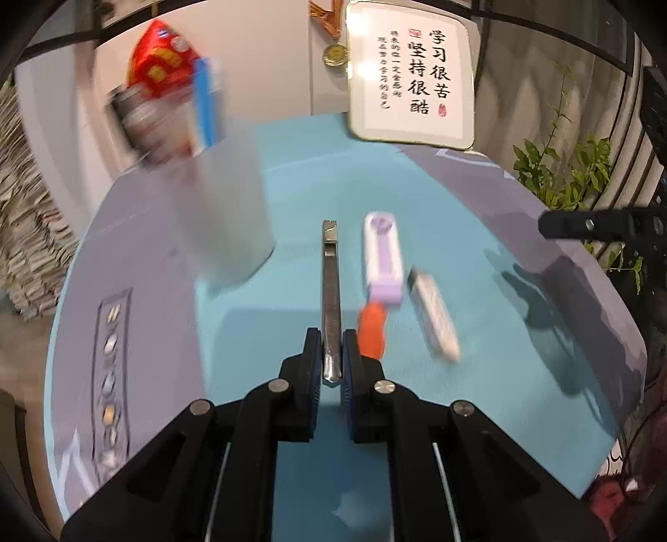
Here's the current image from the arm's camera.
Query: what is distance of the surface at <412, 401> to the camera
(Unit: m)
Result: 0.069
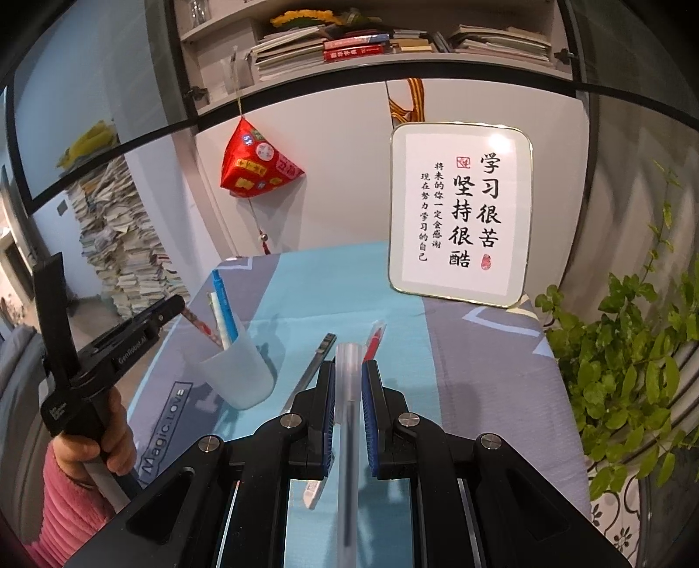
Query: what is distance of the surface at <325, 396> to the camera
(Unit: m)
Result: 0.092
